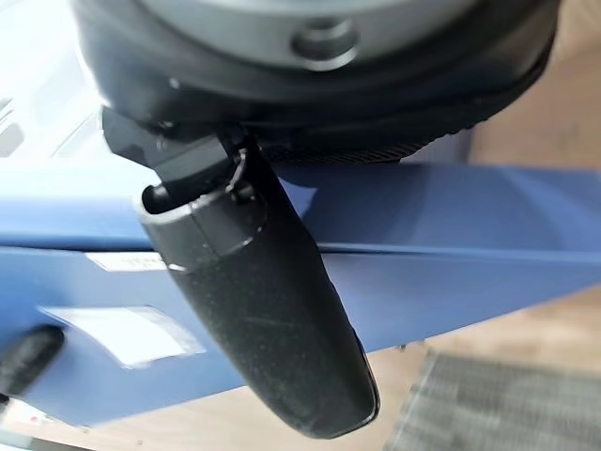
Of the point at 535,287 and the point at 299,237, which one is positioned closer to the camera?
the point at 299,237

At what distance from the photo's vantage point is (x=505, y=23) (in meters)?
0.044

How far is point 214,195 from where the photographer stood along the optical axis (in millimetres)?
56

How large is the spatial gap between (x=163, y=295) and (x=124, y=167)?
0.055 m

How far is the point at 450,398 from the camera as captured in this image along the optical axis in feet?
2.414

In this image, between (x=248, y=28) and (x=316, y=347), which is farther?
(x=316, y=347)

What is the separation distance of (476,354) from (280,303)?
796 millimetres

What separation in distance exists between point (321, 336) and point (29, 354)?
0.180 meters

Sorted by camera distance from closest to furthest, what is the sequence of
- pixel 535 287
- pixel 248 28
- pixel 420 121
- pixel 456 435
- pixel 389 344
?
pixel 248 28 → pixel 420 121 → pixel 535 287 → pixel 389 344 → pixel 456 435

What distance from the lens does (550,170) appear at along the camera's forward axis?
98 millimetres

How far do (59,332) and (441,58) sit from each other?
0.207 meters

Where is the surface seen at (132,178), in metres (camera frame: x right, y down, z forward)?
(-0.065, -0.022, 0.111)

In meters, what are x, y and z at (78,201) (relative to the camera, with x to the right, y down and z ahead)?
(-0.087, -0.013, 0.112)

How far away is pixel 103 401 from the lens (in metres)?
0.201

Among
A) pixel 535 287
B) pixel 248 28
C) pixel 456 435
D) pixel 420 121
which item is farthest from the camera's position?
pixel 456 435

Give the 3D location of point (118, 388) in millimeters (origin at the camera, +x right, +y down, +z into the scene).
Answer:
(-121, 103, 192)

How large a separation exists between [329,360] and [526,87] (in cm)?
7.8

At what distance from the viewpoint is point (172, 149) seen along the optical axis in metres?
0.058

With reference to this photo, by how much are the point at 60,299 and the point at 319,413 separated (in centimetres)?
13.4

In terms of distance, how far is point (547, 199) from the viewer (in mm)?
90

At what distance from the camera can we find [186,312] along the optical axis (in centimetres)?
13.3

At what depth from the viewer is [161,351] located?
163 millimetres

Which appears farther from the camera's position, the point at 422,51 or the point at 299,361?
the point at 299,361
